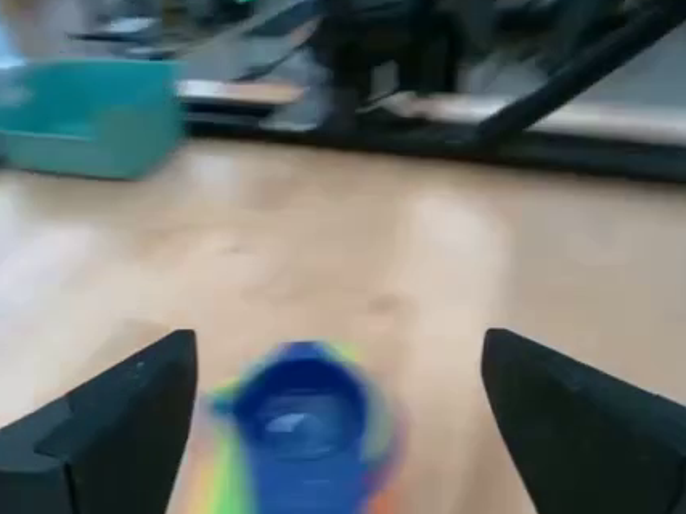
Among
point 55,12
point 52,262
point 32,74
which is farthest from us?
point 55,12

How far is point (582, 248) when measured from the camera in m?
0.41

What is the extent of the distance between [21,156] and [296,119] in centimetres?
29.0

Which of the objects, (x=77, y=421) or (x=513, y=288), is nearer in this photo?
(x=77, y=421)

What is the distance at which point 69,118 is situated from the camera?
1.987 ft

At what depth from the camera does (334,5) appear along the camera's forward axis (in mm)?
467

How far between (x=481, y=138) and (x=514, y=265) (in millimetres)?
156

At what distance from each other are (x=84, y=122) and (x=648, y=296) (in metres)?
0.60

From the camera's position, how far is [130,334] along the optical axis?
33.6 centimetres

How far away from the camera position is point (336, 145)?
1.821ft

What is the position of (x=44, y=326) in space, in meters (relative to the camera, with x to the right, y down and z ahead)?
(-0.209, 0.049, 0.343)

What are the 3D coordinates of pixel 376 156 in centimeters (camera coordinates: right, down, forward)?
(3.3, -10.4, 54.7)

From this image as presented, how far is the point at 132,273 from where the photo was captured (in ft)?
1.28

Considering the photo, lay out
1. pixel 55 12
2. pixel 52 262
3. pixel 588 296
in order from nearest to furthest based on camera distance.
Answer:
pixel 588 296
pixel 52 262
pixel 55 12

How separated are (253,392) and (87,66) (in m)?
0.53

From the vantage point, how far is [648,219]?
0.44m

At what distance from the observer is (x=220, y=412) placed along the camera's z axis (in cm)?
20.6

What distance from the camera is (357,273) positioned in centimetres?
38.7

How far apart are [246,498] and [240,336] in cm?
16.6

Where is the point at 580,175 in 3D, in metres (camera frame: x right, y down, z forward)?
(0.217, -0.074, 0.500)

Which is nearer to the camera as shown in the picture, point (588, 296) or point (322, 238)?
point (588, 296)

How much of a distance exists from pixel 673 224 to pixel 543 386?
0.42 meters

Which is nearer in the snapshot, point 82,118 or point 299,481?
point 299,481
